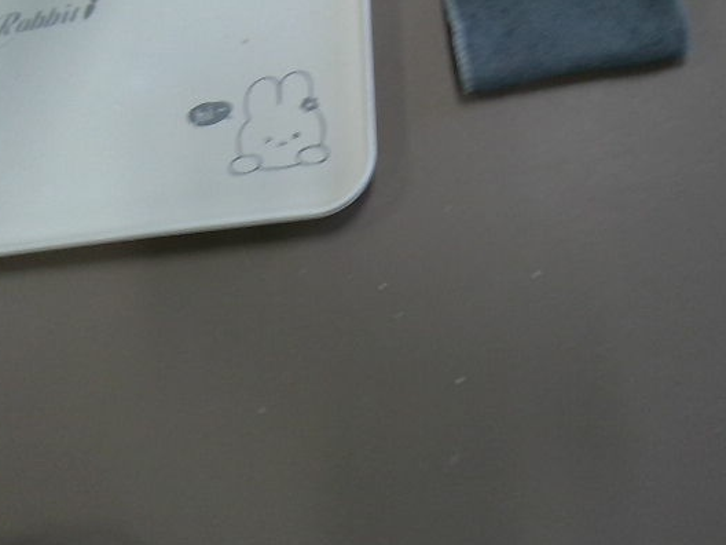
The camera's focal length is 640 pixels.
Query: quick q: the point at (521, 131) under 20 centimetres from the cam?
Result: no
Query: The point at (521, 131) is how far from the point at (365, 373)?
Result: Approximately 156 millimetres.
